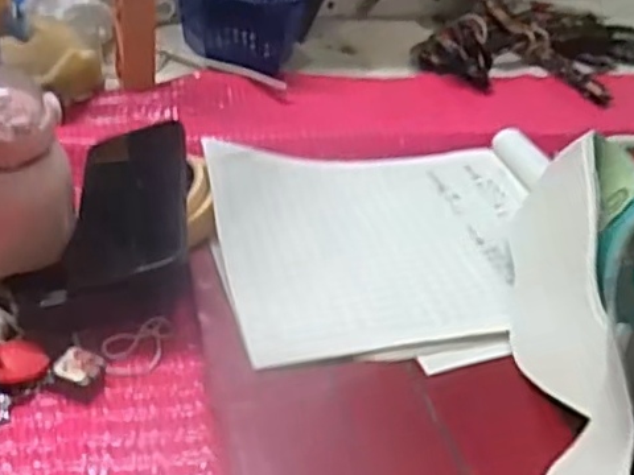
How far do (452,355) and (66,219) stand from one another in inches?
10.46

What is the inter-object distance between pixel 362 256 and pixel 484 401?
0.132 metres

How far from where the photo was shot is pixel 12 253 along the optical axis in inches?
19.98

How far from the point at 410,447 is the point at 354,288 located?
0.393ft

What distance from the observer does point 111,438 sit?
1.504 ft

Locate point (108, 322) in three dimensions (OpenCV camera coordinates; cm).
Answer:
(-13.2, 5.4, 52.1)

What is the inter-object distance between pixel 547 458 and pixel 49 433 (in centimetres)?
27.4

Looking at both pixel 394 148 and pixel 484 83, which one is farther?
pixel 484 83

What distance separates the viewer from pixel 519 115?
754 millimetres

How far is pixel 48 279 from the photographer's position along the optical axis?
0.521 metres

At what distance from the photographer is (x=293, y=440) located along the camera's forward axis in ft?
1.486

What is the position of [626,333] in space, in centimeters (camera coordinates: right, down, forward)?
(17.2, 5.3, 47.9)

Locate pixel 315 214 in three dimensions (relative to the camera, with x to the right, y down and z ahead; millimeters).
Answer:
(-2, -17, 596)

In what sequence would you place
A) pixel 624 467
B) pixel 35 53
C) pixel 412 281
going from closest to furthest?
pixel 624 467 → pixel 412 281 → pixel 35 53

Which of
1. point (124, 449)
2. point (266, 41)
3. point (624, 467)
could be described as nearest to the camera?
point (624, 467)

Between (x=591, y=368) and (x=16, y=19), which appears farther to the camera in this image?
(x=16, y=19)

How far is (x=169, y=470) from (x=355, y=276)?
0.183 meters

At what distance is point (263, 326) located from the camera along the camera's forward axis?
1.661 ft

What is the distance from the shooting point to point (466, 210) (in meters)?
0.634

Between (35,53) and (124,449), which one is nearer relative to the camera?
(124,449)

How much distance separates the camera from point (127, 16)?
63.6 cm

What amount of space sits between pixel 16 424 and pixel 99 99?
0.301 m

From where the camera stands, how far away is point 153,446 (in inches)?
18.09
